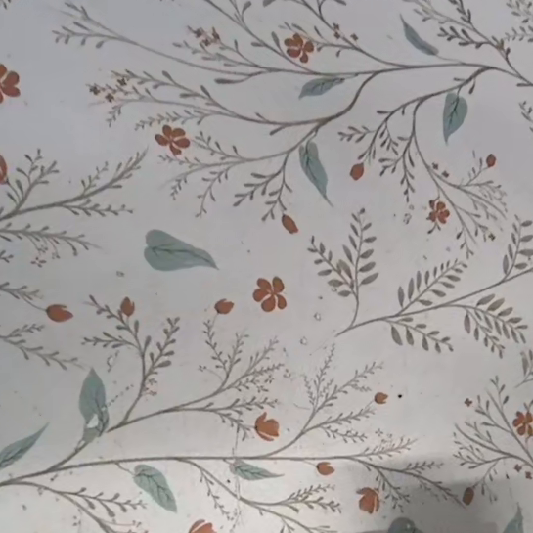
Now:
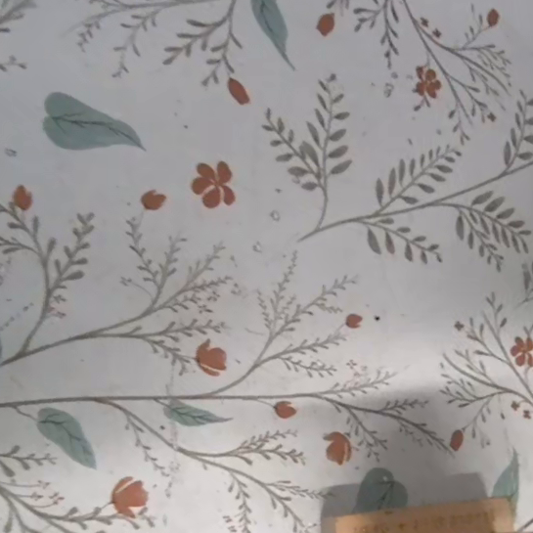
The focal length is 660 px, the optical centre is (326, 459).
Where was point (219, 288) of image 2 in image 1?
[273, 372]
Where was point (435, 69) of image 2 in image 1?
[444, 202]
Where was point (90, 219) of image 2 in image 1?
[176, 321]
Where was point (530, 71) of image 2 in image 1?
[523, 200]
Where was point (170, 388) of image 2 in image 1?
[235, 450]
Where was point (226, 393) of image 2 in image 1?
[278, 455]
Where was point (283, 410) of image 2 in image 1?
[323, 469]
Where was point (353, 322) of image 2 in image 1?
[380, 399]
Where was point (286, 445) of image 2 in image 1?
[326, 497]
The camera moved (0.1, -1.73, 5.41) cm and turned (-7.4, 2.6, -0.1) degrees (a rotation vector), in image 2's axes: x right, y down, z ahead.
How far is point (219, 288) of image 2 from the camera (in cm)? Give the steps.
In image 1: (273, 372)
Lens distortion: small, but non-square pixels can throw off triangulation
Estimated depth ≈ 23.8 cm
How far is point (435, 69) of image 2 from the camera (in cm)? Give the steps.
In image 1: (444, 202)
Lens distortion: small, but non-square pixels can throw off triangulation
Estimated depth ≈ 28.2 cm
